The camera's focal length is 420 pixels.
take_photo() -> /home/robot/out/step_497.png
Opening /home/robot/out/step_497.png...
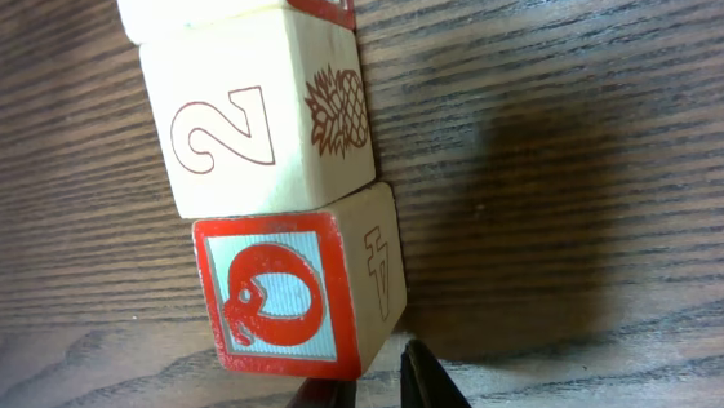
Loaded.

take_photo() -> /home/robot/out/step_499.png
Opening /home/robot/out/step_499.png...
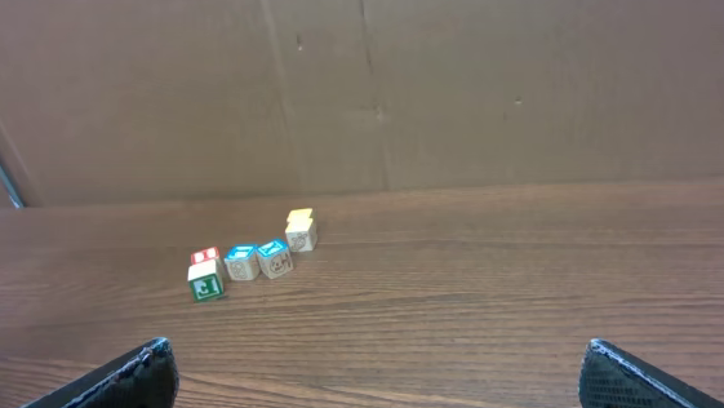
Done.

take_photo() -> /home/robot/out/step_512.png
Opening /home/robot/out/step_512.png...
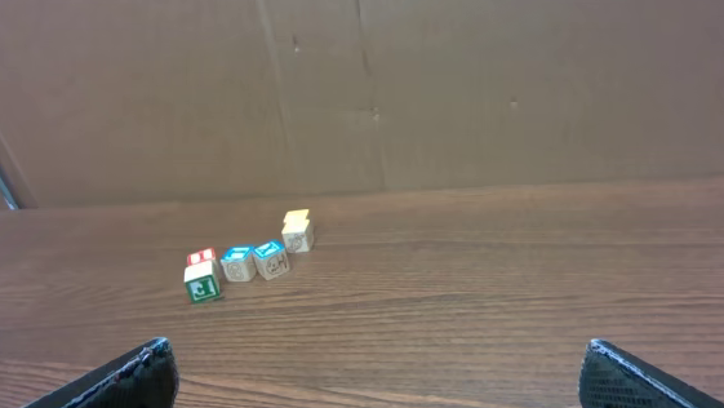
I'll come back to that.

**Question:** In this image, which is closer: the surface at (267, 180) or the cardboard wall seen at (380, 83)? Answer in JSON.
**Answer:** {"value": "cardboard wall seen at (380, 83)"}

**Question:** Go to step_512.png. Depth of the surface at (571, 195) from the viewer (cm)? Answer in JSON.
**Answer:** {"value_cm": 53.9}

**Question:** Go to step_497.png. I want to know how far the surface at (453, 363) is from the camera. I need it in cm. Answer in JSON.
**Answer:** {"value_cm": 9.9}

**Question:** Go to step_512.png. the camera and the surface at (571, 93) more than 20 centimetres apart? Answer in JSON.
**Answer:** {"value": true}

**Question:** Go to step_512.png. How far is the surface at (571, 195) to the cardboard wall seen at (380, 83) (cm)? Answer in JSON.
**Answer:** {"value_cm": 29.8}

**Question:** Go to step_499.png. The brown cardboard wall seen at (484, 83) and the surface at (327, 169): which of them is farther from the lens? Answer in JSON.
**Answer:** {"value": "surface at (327, 169)"}

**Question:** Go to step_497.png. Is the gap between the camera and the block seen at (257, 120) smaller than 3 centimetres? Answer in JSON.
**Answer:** {"value": false}

